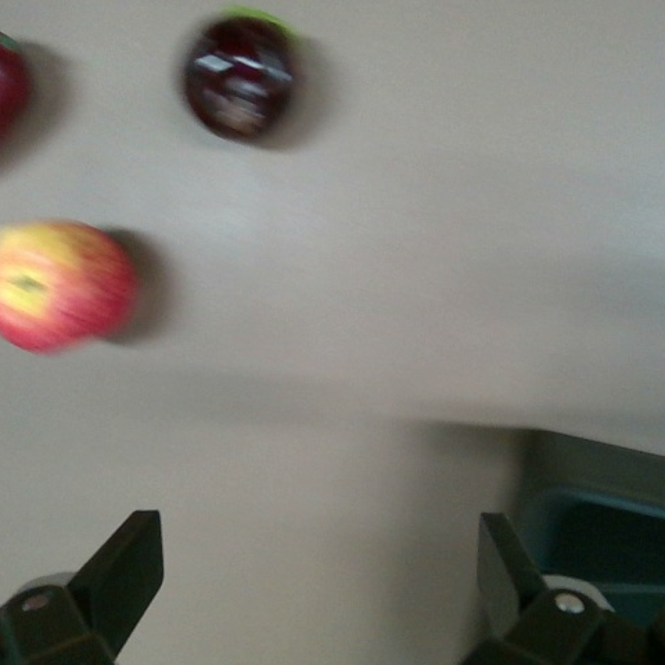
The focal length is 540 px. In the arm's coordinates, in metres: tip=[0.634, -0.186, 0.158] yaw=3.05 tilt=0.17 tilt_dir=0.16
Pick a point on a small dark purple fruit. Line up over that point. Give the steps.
Small dark purple fruit: at (240, 72)
Spot straight below the gripper: (381, 406)
Error right in the image ≈ -0.058 m
Error up in the image ≈ 0.176 m
Image right, in the arm's axes = (cos(yaw), sin(yaw)) = (cos(3.05), sin(3.05)) = (-0.996, 0.091)
Image up, in the arm's axes = (-sin(yaw), cos(yaw)) = (-0.091, -0.996)
Move = error right · image right + error up · image up = -0.058 · (-0.996, 0.091) + 0.176 · (-0.091, -0.996) = (0.042, -0.181) m
Target = tip + move = (0.634, -0.186) + (0.042, -0.181) = (0.676, -0.367) m
Distance to move = √(0.042² + (-0.181)²) = 0.186 m
Lined up before moving (within 0.02 m)? 0.186 ≥ 0.02, so no
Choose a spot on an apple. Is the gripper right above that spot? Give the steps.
Apple: at (54, 283)
Spot straight below the gripper: (381, 406)
Error right in the image ≈ -0.164 m
Error up in the image ≈ 0.078 m
Image right, in the arm's axes = (cos(yaw), sin(yaw)) = (cos(3.05), sin(3.05)) = (-0.996, 0.091)
Image up, in the arm's axes = (-sin(yaw), cos(yaw)) = (-0.091, -0.996)
Move = error right · image right + error up · image up = -0.164 · (-0.996, 0.091) + 0.078 · (-0.091, -0.996) = (0.156, -0.093) m
Target = tip + move = (0.634, -0.186) + (0.156, -0.093) = (0.790, -0.279) m
Distance to move = √(0.156² + (-0.093)²) = 0.182 m
Lined up (within 0.02 m)? 0.182 ≥ 0.02, so no
